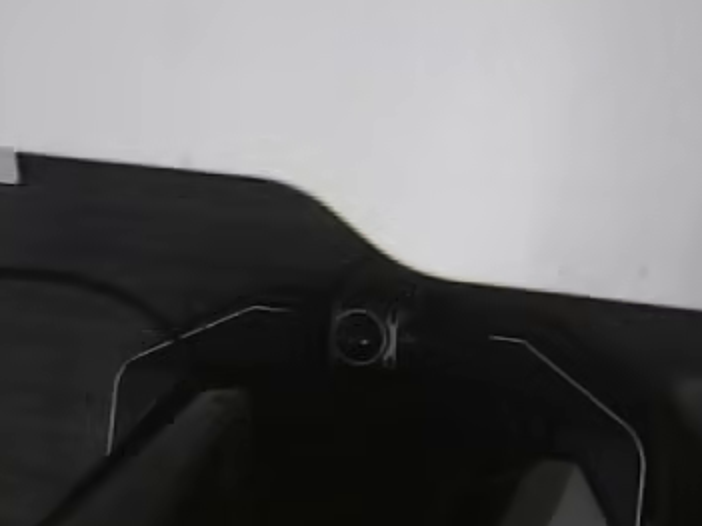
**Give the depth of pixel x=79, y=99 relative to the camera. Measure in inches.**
12.3in

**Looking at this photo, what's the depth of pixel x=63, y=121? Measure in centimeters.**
31.3cm

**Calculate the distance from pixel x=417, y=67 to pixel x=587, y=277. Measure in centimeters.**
7.6cm

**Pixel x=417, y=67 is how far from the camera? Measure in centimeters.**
27.8cm

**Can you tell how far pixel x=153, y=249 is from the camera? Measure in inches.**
13.4in

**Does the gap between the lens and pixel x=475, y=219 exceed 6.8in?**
yes

